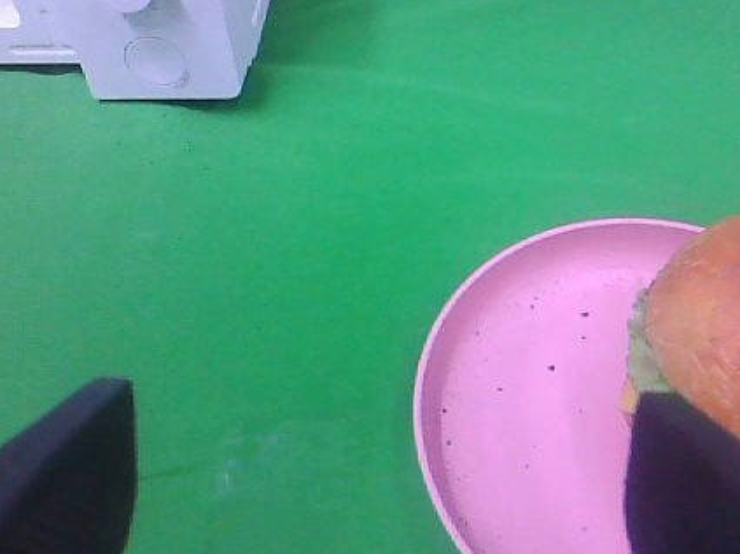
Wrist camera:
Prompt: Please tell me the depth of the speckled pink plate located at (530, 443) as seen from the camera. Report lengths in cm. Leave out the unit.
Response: 38.4

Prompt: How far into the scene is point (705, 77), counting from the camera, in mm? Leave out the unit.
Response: 526

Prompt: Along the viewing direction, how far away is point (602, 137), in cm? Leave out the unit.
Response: 50.0

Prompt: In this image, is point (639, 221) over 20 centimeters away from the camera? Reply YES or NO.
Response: YES

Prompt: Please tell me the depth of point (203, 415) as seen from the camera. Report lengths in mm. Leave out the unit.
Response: 408

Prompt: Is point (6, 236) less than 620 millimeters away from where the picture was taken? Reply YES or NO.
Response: YES

